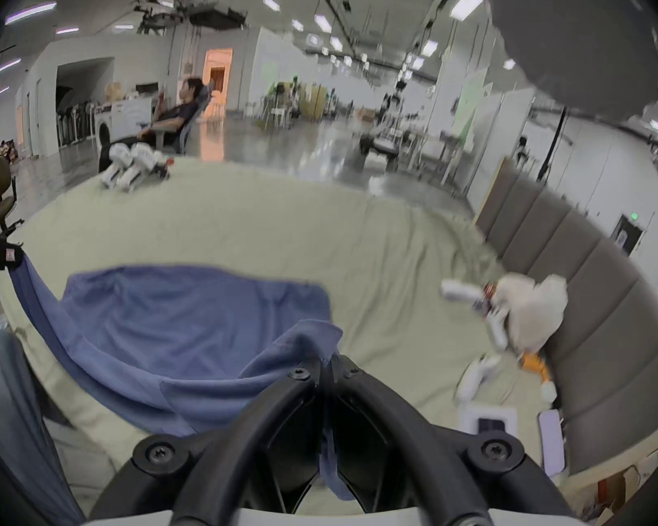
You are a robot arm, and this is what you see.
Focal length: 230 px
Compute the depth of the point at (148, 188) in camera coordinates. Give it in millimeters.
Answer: 717 millimeters
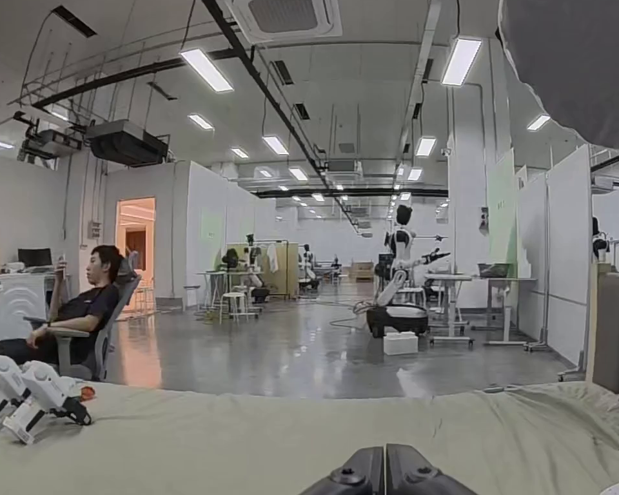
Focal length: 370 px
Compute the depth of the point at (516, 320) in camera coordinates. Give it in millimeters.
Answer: 3862 millimeters
